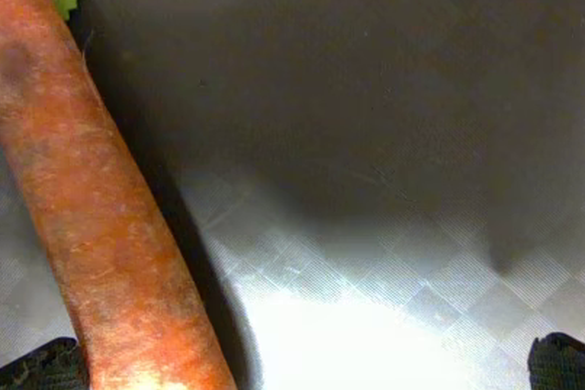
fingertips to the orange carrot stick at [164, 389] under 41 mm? yes
